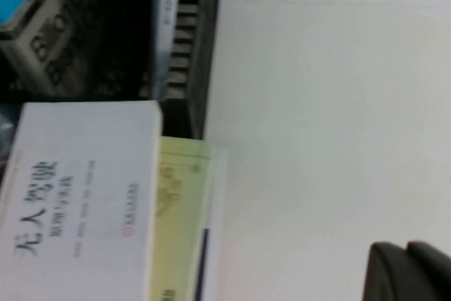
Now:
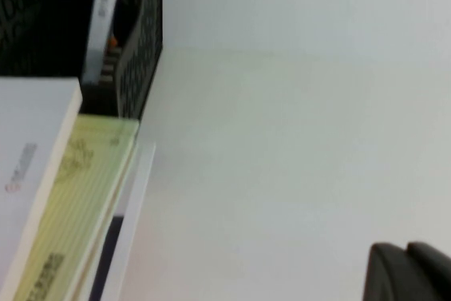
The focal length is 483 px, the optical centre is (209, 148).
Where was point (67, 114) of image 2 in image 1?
[154, 144]
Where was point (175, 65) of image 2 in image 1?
[232, 23]
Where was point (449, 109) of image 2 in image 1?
out of view
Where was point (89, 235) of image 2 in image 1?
[190, 271]
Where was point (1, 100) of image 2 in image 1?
[98, 132]
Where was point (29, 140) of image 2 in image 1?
[130, 180]
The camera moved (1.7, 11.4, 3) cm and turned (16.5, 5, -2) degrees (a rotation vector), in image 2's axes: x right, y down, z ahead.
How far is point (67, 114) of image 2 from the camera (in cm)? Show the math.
In image 1: (154, 144)
Lens distortion: small
Without the rotation = (154, 144) rotated by (-16.5, -5, 2) degrees = (105, 285)
Parallax in y = 285 - 114 = 171 px
Pixels from centre = 285 - 148 = 137 px
Depth = (focal length * move down - pixels from centre * move ahead) / parallax = (483 * 11.4 - 137 * 3) / 171 = (5506.2 - 411) / 171 = 5095.2 / 171 = 29.8 cm
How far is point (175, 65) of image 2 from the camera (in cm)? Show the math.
In image 1: (232, 23)
Lens distortion: small
Without the rotation = (232, 23) rotated by (-16.5, -5, 2) degrees = (191, 165)
Parallax in y = 165 - 65 = 100 px
Pixels from centre = 165 - 148 = 17 px
Depth = (focal length * move down - pixels from centre * move ahead) / parallax = (483 * 11.4 - 17 * 3) / 100 = (5506.2 - 51) / 100 = 5455.2 / 100 = 54.6 cm
